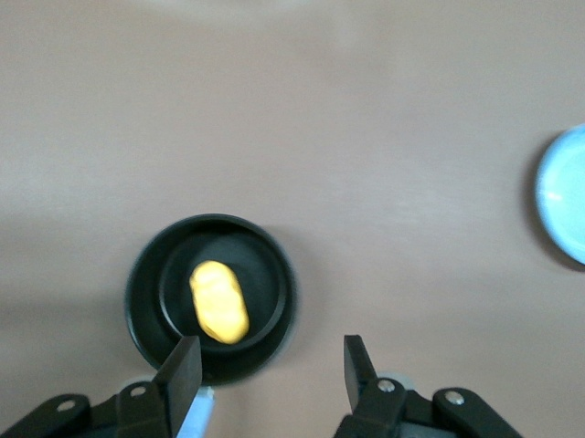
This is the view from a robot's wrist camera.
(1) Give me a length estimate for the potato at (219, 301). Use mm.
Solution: 89 millimeters end to end.
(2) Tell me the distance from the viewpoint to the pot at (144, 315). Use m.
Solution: Estimated at 0.375 meters.
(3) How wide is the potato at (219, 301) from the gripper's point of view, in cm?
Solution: Maybe 5.0 centimeters.
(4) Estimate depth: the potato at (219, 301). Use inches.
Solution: Somewhere near 14.6 inches.
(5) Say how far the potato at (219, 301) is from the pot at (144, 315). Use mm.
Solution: Just about 83 millimeters.
